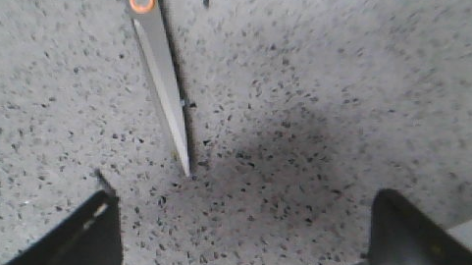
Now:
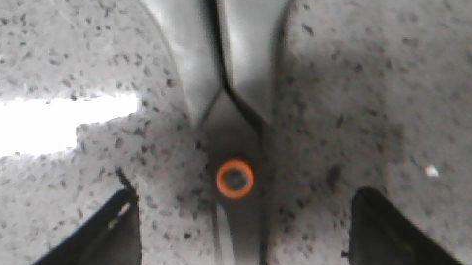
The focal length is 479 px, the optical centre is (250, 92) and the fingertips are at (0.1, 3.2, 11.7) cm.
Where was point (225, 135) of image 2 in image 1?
out of view
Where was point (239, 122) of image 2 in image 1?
out of view
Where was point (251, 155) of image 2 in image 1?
out of view
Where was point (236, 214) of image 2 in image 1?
[148, 25]
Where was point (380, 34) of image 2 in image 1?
out of view
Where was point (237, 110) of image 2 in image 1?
out of view
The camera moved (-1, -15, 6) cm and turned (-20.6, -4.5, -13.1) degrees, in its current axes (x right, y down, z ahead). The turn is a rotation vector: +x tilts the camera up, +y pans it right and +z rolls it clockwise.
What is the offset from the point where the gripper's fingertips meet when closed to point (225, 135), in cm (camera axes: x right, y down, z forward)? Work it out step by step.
Same point in image 1: out of view, so can't triangulate
Estimated depth ≈ 13.4 cm
Right of the camera = (x − centre x) × depth / focal length = (225 − 250) × 13.4 / 479 = -0.7 cm
Down from the camera = (y − centre y) × depth / focal length = (135 − 92) × 13.4 / 479 = 1.2 cm
Offset = (right, down, depth) − fingertips = (-0.7, 1.2, 13.4) − (0.1, 3.2, 11.7) = (-0.8, -2.0, 1.7) cm
Would closing now pinch that exact spot? no
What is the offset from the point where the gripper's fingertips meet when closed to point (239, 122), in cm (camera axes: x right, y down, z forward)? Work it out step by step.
Same point in image 1: out of view, so can't triangulate
Estimated depth ≈ 13.3 cm
Right of the camera = (x − centre x) × depth / focal length = (239 − 250) × 13.3 / 479 = -0.3 cm
Down from the camera = (y − centre y) × depth / focal length = (122 − 92) × 13.3 / 479 = 0.8 cm
Offset = (right, down, depth) − fingertips = (-0.3, 0.8, 13.3) − (0.1, 3.2, 11.7) = (-0.4, -2.4, 1.6) cm
Would closing now pinch that exact spot? no
